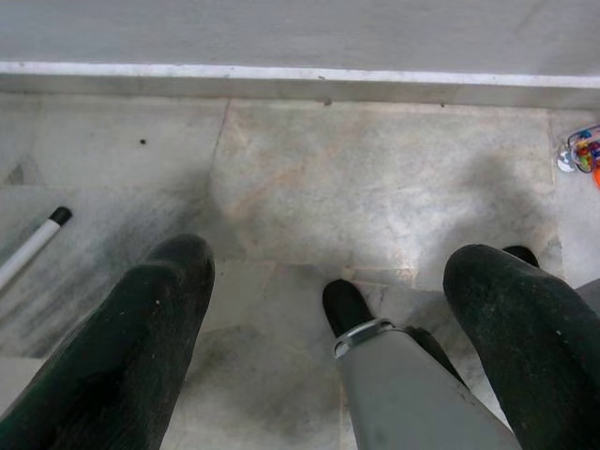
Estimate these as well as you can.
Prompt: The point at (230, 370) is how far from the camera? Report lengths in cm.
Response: 66.5

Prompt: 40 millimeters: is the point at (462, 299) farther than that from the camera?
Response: yes

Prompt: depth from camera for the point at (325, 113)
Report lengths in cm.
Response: 67.9

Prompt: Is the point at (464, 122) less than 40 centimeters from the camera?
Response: no

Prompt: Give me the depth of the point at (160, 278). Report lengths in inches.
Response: 2.9

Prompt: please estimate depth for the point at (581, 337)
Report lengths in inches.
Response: 2.4

